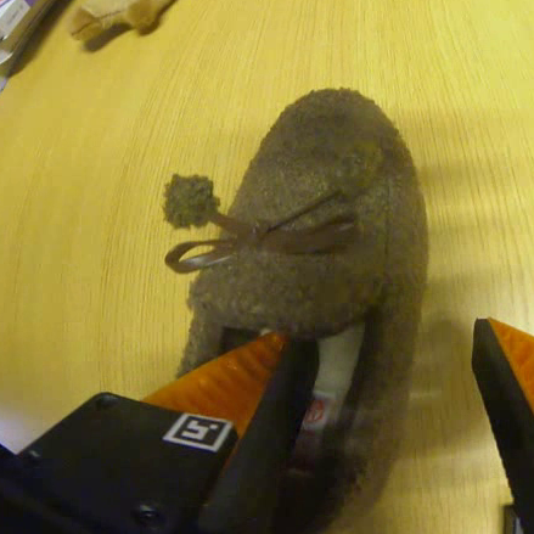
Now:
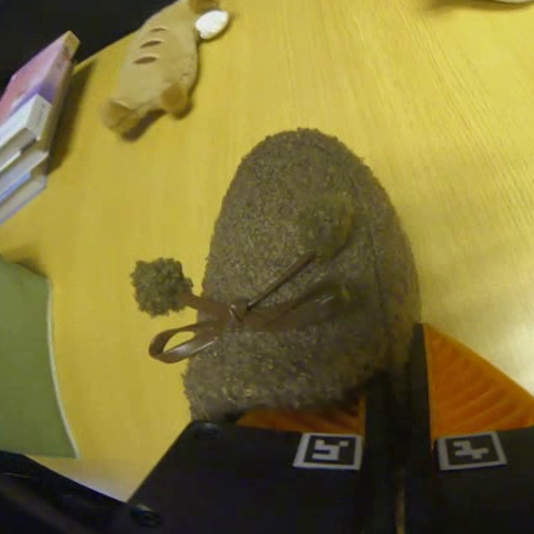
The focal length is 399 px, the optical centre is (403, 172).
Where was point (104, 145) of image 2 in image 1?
[64, 52]
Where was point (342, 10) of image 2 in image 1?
out of view
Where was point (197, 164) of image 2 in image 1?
[139, 85]
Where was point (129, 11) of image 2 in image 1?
out of view
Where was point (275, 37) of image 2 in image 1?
out of view
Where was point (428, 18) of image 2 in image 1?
out of view
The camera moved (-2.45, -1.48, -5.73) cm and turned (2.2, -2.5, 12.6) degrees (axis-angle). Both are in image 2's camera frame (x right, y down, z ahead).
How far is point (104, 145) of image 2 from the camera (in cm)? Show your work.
In image 1: (64, 52)
Lens distortion: too large to triangulate
Depth by eye ≈ 39.9 cm
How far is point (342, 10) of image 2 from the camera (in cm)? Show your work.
In image 1: out of view, so can't triangulate
Depth by eye ≈ 43.4 cm
